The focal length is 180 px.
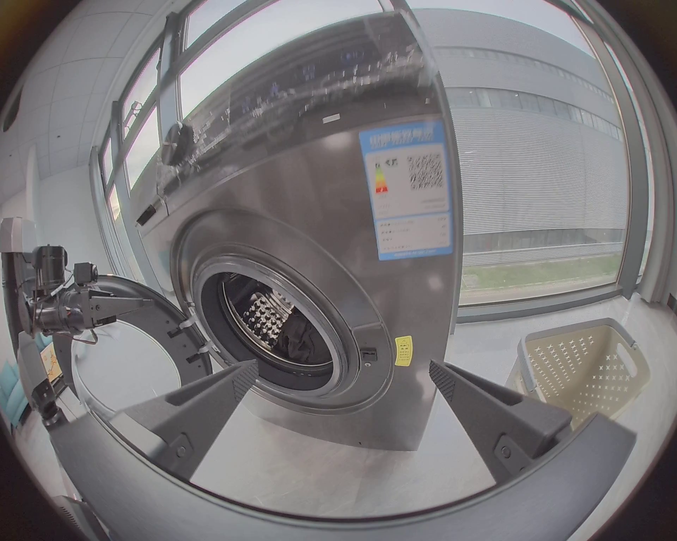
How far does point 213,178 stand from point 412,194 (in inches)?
8.22

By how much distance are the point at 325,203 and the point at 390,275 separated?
8.9cm

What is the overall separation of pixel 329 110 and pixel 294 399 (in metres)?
0.499

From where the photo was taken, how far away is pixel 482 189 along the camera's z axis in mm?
560

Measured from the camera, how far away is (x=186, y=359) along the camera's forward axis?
0.313m

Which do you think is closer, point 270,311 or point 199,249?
point 199,249

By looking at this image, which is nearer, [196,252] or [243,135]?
[243,135]

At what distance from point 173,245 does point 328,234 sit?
0.293 m

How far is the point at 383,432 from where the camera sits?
0.323m

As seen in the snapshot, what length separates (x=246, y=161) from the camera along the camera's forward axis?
0.153m

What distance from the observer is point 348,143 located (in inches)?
5.06

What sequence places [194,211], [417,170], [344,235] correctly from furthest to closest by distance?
[194,211]
[344,235]
[417,170]

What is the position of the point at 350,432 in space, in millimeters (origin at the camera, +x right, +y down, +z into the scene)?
(27, 406, 365)

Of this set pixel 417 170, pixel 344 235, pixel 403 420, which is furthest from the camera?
pixel 403 420

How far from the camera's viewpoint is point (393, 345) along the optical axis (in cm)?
20.4

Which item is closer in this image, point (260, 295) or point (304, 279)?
point (304, 279)

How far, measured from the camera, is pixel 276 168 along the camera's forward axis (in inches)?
5.96

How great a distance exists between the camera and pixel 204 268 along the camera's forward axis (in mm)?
254

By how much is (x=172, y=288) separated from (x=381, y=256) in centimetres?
43.9

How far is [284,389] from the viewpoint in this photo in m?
0.354

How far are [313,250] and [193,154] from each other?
0.623ft

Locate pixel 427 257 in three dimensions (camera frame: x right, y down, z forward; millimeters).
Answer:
(78, -11, 152)

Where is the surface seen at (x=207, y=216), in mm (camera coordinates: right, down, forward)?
(-171, -71, 202)
